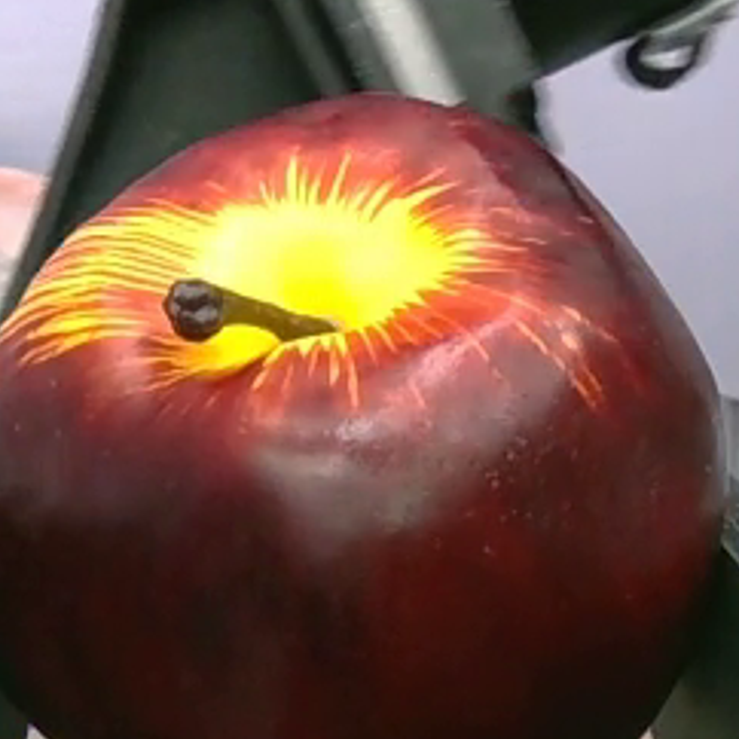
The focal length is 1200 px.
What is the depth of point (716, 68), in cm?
63.7
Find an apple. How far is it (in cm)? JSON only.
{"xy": [343, 480], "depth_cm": 8.8}
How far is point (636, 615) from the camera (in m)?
0.097
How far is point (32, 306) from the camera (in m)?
0.110
